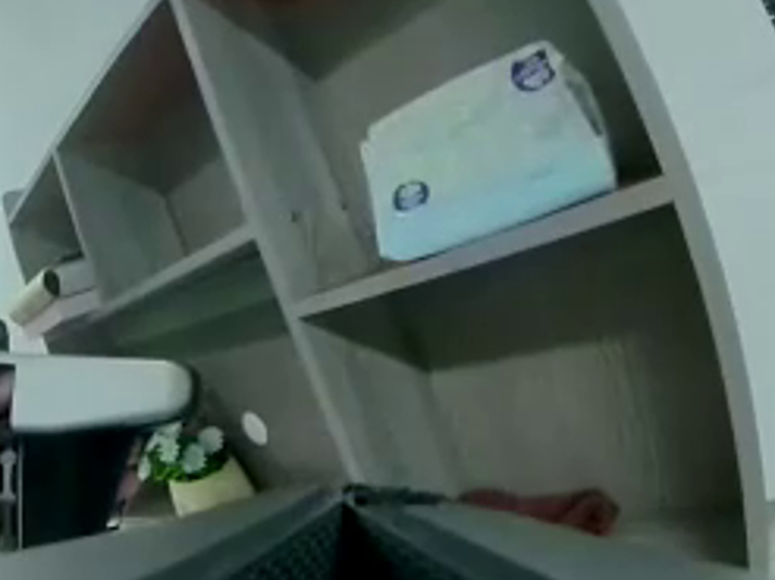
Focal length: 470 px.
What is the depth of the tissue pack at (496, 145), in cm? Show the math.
Actual size ≈ 13.4 cm
Edge pixels: (369, 192), (599, 108)
Apparent size = √((599 − 369)² + (192 − 108)²) = 245 px
Depth = focal length × actual size ÷ apparent size = 470 × 13.4 ÷ 245 = 25.7 cm
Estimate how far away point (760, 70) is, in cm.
23.4
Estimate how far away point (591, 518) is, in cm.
32.0
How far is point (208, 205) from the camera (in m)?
0.57
